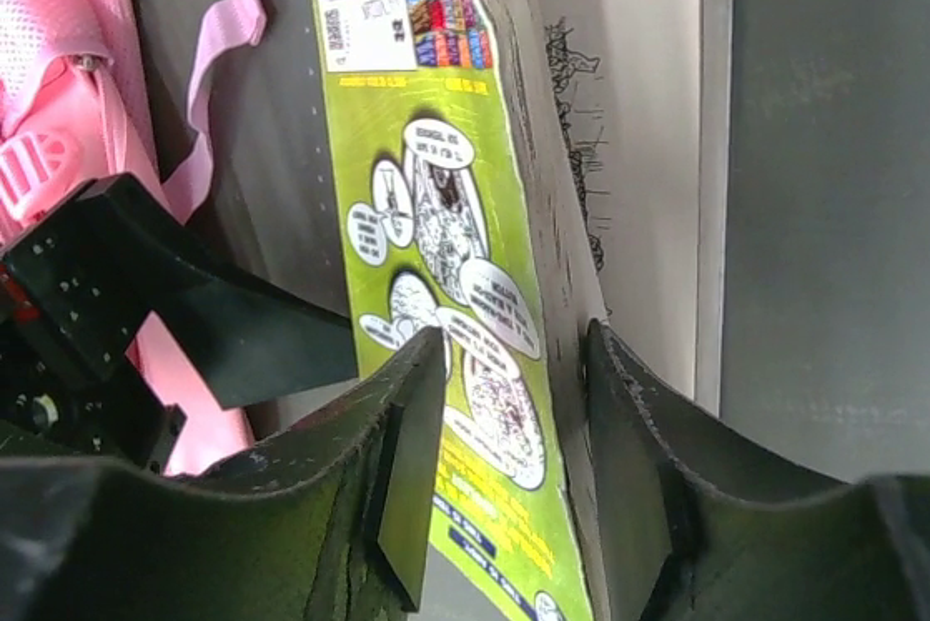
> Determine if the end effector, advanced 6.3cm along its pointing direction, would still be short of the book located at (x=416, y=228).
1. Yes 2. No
2.
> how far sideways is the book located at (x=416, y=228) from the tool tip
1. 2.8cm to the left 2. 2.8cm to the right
1.
